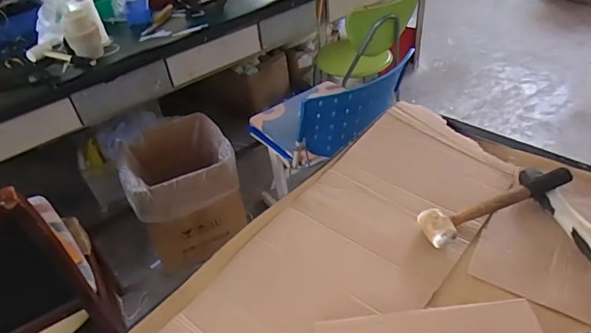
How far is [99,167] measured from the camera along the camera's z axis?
207.0cm

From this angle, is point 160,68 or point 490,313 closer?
point 490,313

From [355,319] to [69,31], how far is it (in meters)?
1.43

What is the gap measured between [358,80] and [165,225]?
1089 millimetres

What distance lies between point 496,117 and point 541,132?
0.24 meters

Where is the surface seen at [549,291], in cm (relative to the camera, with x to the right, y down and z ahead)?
(36.5, 18.0, 62.4)

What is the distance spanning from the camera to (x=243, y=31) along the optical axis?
73.59 inches

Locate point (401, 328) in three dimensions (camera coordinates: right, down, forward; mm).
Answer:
(139, 212, 567)

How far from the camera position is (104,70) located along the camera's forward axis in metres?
1.54

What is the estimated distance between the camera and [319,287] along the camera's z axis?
64.7cm

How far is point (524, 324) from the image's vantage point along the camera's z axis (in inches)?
21.43

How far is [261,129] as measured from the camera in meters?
1.65

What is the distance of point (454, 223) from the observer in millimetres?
695

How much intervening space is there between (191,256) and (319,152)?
68.3 centimetres

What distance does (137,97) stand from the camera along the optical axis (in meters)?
1.72

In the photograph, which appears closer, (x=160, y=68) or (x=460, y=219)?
(x=460, y=219)

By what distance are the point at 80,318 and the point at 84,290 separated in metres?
0.08

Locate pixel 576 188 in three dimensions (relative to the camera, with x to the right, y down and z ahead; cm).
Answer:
(48.4, 3.8, 75.1)

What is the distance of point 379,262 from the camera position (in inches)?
26.94

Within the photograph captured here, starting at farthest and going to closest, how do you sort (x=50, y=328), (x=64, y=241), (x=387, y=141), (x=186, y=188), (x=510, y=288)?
(x=186, y=188)
(x=64, y=241)
(x=50, y=328)
(x=387, y=141)
(x=510, y=288)

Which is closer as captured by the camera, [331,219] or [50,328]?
[331,219]

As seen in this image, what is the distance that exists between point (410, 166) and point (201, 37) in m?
1.19

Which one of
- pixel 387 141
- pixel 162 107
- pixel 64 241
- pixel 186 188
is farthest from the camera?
pixel 162 107
